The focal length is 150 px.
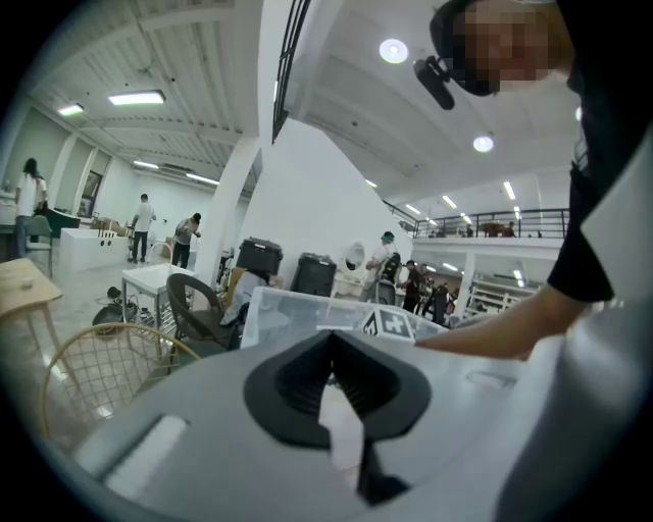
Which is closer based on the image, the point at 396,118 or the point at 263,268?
the point at 263,268

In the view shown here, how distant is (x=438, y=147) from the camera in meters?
4.26

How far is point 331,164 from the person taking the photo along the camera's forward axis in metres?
2.95

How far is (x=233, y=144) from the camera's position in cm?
188.6

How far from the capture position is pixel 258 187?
2489 millimetres

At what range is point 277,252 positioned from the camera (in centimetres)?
205.7

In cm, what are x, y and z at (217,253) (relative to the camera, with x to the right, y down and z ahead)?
(-130.9, -0.4, 160.8)

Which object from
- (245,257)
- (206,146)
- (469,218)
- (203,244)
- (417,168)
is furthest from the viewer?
(417,168)

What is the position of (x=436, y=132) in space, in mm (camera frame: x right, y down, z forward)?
(3676, -4149, 3756)

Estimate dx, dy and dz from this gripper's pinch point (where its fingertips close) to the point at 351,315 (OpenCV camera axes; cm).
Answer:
(8.2, 18.4, 45.2)

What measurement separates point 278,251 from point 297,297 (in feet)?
5.60

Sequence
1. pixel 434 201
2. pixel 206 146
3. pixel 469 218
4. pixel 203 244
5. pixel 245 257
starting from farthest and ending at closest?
pixel 434 201 → pixel 469 218 → pixel 206 146 → pixel 245 257 → pixel 203 244

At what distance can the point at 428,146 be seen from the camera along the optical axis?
4.44 meters

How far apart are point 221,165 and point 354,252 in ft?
12.42

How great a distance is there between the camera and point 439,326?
1.532 feet

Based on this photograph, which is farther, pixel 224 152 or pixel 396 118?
pixel 396 118

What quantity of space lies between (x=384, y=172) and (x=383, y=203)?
4432 millimetres

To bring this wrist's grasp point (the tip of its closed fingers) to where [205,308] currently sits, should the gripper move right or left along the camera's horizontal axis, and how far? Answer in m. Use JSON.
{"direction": "left", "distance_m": 1.508}

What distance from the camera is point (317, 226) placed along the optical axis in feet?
9.58

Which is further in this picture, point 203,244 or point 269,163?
point 269,163

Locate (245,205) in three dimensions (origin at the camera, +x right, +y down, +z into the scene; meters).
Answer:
(-2.676, -1.570, 4.534)

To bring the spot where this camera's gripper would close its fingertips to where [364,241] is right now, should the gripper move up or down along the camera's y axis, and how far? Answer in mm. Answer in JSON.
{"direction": "up", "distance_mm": 335}

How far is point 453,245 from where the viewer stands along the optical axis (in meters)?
4.28

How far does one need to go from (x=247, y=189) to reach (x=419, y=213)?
337.55 inches

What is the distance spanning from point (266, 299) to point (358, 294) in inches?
107.60

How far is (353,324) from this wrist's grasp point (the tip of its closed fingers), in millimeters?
519

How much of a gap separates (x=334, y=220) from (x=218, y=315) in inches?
99.34
